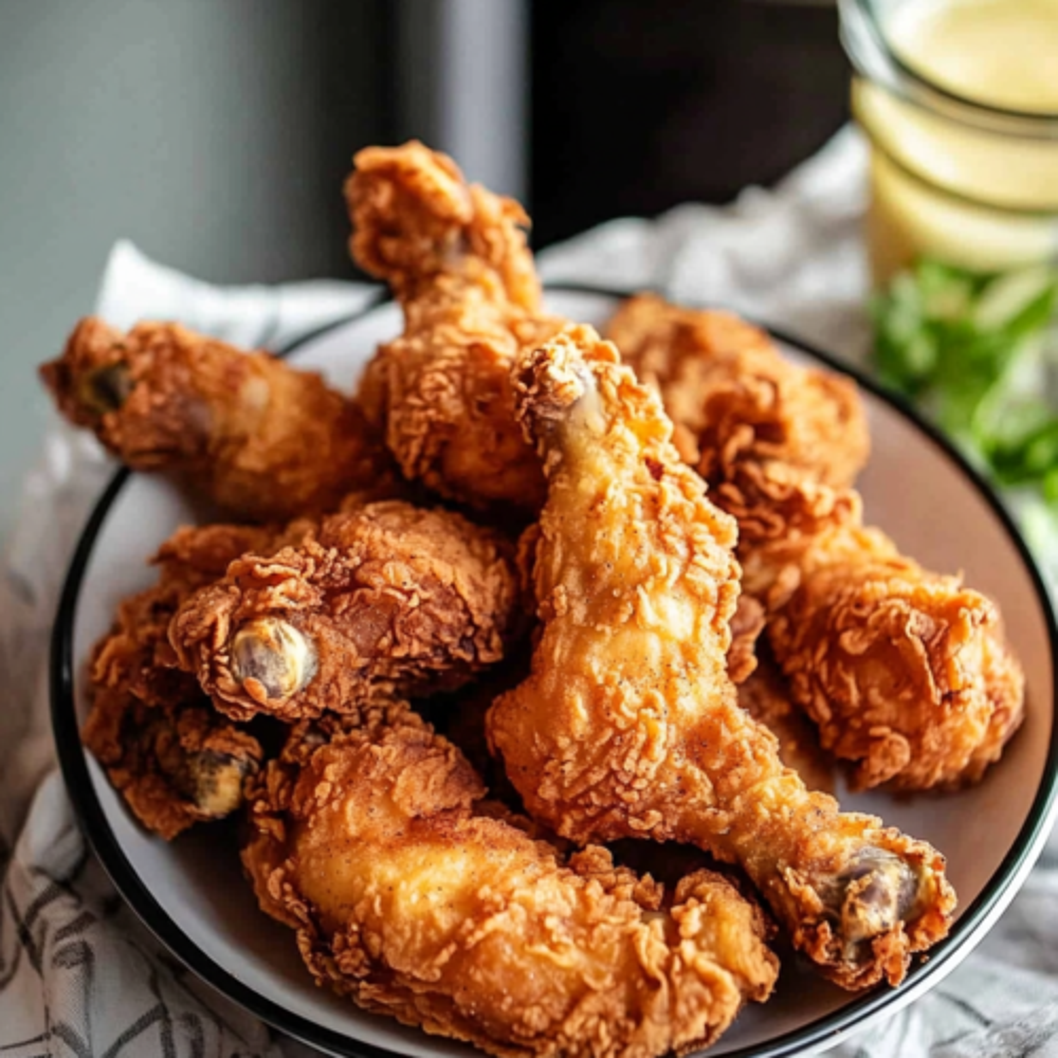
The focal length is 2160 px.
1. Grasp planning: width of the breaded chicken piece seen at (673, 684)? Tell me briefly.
Around 46mm across.
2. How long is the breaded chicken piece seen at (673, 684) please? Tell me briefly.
130mm end to end.
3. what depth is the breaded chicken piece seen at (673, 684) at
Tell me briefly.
Close to 405mm.
